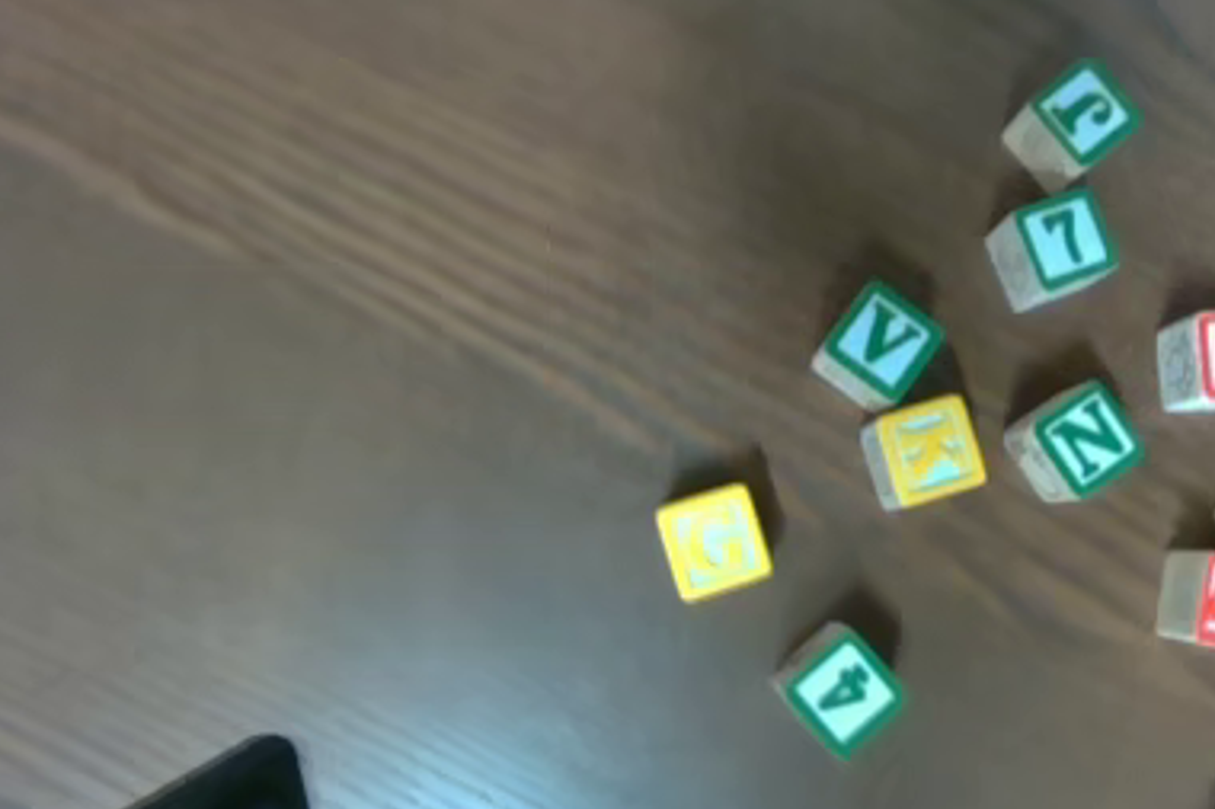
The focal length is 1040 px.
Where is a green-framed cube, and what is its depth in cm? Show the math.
Position in the image: (871, 359)
Edge pixels: (845, 395), (910, 304)
Size in pixels = sqrt((910 - 845)^2 + (395 - 304)^2) = 112 px
Real size ≈ 3.7 cm
Depth = focal length * real size / size in pixels = 1040 * 3.7 / 112 = 34.4 cm
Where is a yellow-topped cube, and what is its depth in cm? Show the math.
Position in the image: (708, 526)
Edge pixels: (700, 497), (728, 588)
Size in pixels = sqrt((728 - 700)^2 + (588 - 497)^2) = 95 px
Real size ≈ 3.0 cm
Depth = focal length * real size / size in pixels = 1040 * 3.0 / 95 = 32.8 cm
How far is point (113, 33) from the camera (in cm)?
35.9
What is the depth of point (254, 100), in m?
0.36
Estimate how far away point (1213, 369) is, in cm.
34.8
